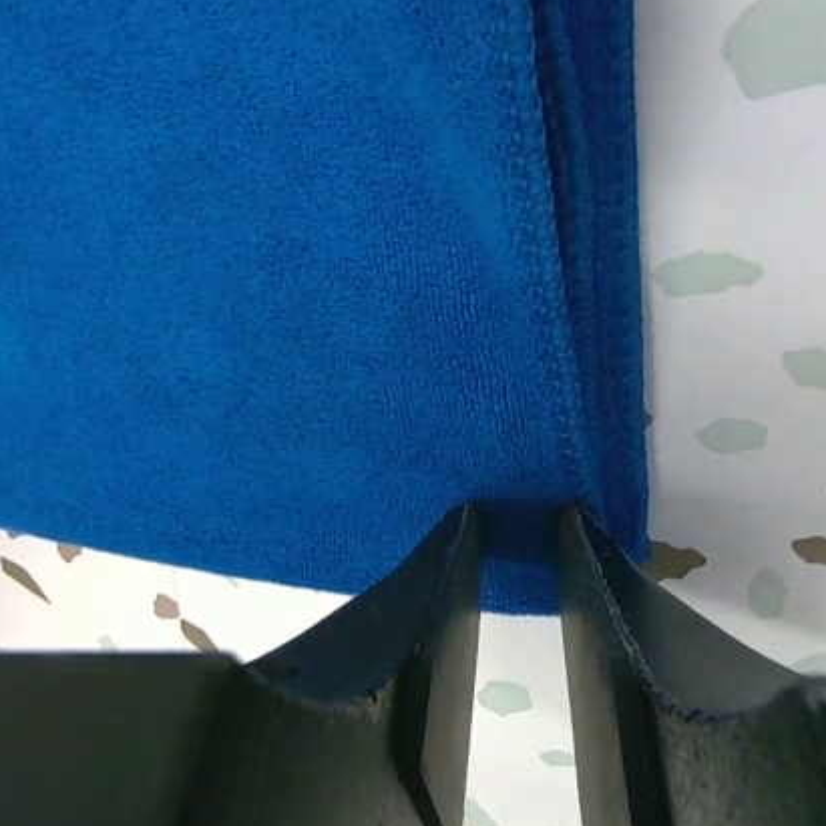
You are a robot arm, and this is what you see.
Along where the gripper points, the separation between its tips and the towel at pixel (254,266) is 35 mm.
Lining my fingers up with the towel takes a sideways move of 49 mm to the left.
